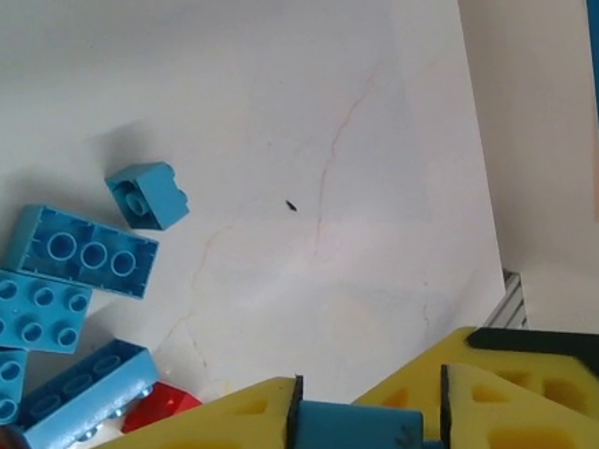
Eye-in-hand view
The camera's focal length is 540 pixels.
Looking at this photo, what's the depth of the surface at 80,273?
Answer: ~273 millimetres
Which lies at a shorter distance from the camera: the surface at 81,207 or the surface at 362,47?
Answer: the surface at 81,207
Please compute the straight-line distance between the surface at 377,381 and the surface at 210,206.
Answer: ~241 millimetres
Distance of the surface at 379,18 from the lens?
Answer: ~474 millimetres
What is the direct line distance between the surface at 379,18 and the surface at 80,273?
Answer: ~340 millimetres
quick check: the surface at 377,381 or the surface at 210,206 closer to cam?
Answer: the surface at 210,206
